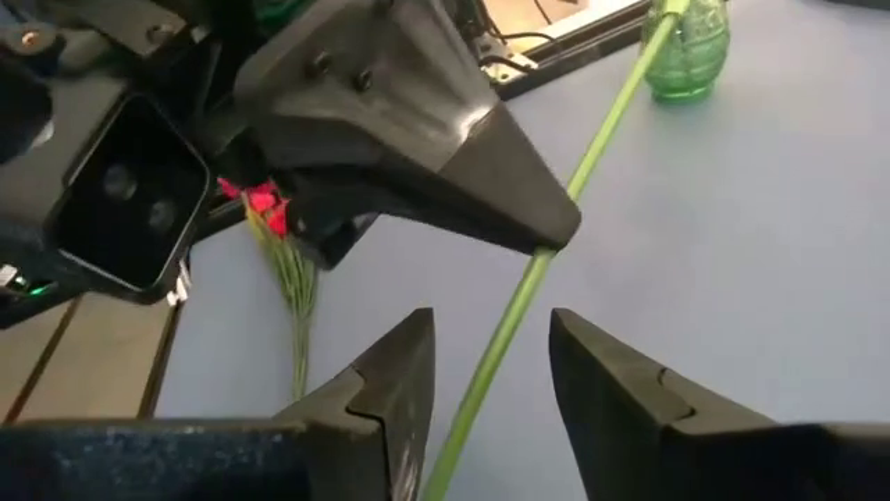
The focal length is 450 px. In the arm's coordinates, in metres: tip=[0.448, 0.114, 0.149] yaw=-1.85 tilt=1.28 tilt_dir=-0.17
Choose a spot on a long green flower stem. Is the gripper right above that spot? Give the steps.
Long green flower stem: pixel (536, 269)
Where the gripper would land: below the image
Error right in the image ≈ 0.012 m
Error up in the image ≈ 0.015 m
Image right, in the arm's axes = (cos(yaw), sin(yaw)) = (cos(-1.85), sin(-1.85)) = (-0.276, -0.961)
Image up, in the arm's axes = (-sin(yaw), cos(yaw)) = (0.961, -0.276)
Move = error right * image right + error up * image up = 0.012 * (-0.276, -0.961) + 0.015 * (0.961, -0.276) = (0.011, -0.016) m
Target = tip + move = (0.448, 0.114) + (0.011, -0.016) = (0.459, 0.098) m
Length of the move = sqrt(0.011^2 + (-0.016)^2) = 0.019 m
Lined up (within 0.02 m)? 0.019 < 0.02, so yes
